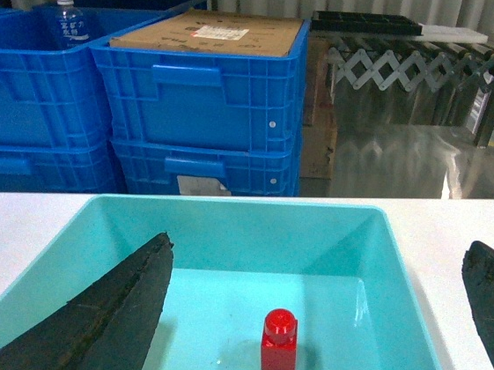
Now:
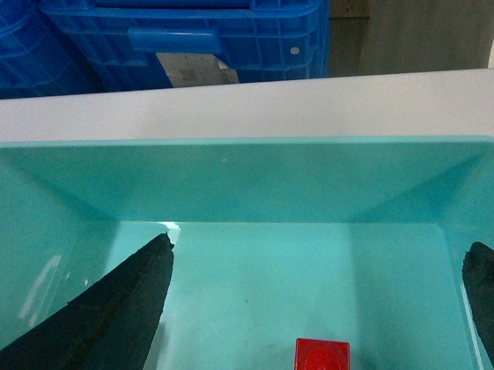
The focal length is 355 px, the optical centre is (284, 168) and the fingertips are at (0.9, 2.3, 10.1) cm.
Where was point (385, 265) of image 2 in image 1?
[324, 297]
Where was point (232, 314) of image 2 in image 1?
[221, 322]
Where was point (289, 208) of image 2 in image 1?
[264, 257]
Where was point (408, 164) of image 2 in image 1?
[333, 223]
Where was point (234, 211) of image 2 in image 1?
[228, 259]
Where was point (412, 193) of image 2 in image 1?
[339, 247]
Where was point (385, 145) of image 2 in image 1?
[318, 208]
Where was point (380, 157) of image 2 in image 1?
[317, 216]
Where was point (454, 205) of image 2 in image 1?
[364, 258]
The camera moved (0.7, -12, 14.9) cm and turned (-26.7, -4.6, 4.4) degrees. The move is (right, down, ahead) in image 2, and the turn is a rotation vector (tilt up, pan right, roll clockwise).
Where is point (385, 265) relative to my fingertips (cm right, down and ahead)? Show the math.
In image 1: (324, 297)
Lens distortion: small
With the camera's turn undone = (324, 297) rotated by (26.7, 4.6, -4.4) degrees = (354, 122)
Disparity in y = 122 − 265 = -143 px
Pixels from centre = 122 − 168 = -46 px
Depth = (focal length × move down − pixels from centre × move ahead) ÷ disparity = (355 × (-12) − (-46) × 14.9) ÷ (-143) = (-4260 − (-685.4)) ÷ (-143) = -3574.6 ÷ (-143) = 25.0 cm
Right of the camera = (x − centre x) × depth ÷ focal length = (385 − 284) × 25.0 ÷ 355 = 7.1 cm
Down from the camera = (y − centre y) × depth ÷ focal length = (265 − 168) × 25.0 ÷ 355 = 6.8 cm
From the fingertips = (right, down, depth) − fingertips = (7.1, 6.8, 25.0) − (0.9, 2.3, 10.1) = (6.2, 4.5, 14.9) cm
Between the fingers? no
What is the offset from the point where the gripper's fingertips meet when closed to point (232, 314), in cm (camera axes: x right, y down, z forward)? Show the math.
In image 1: (221, 322)
Lens distortion: small
With the camera's turn undone = (221, 322) rotated by (26.7, 4.6, -4.4) degrees = (259, 150)
Disparity in y = 150 − 314 = -164 px
Pixels from centre = 150 − 168 = -18 px
Depth = (focal length × move down − pixels from centre × move ahead) ÷ disparity = (355 × (-12) − (-18) × 14.9) ÷ (-164) = (-4260 − (-268.2)) ÷ (-164) = -3991.8 ÷ (-164) = 24.3 cm
Right of the camera = (x − centre x) × depth ÷ focal length = (232 − 284) × 24.3 ÷ 355 = -3.6 cm
Down from the camera = (y − centre y) × depth ÷ focal length = (314 − 168) × 24.3 ÷ 355 = 10.0 cm
From the fingertips = (right, down, depth) − fingertips = (-3.6, 10.0, 24.3) − (0.9, 2.3, 10.1) = (-4.5, 7.7, 14.2) cm
Between the fingers? no
